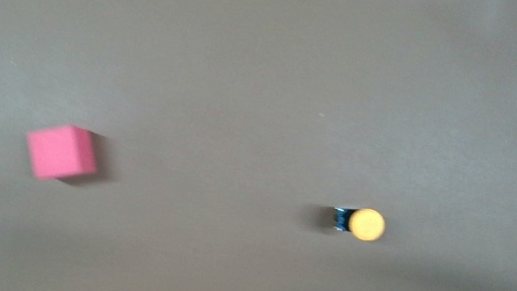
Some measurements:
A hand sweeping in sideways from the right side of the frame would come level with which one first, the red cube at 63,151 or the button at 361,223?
The button.
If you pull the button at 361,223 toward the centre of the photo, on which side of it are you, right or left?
Left.
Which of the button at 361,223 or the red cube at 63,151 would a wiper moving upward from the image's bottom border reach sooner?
The button.
